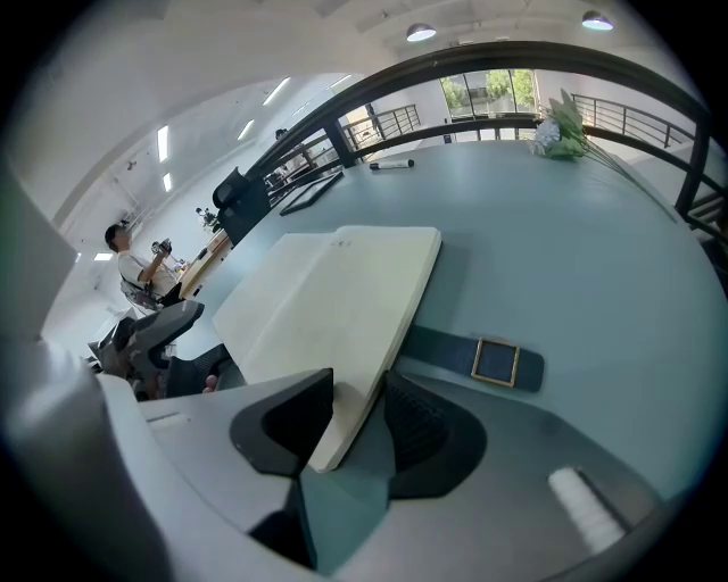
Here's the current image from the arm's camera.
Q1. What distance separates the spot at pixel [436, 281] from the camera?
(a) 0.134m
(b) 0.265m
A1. (a) 0.134m

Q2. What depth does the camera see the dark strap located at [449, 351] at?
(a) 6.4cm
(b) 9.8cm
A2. (b) 9.8cm

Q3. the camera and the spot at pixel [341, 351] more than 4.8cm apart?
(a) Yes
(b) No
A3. (a) Yes

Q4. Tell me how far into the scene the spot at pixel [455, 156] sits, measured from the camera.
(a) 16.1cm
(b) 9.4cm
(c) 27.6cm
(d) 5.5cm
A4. (c) 27.6cm

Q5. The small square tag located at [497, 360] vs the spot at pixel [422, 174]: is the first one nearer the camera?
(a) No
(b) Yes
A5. (b) Yes

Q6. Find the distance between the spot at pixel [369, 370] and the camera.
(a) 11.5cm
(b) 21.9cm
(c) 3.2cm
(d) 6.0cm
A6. (a) 11.5cm

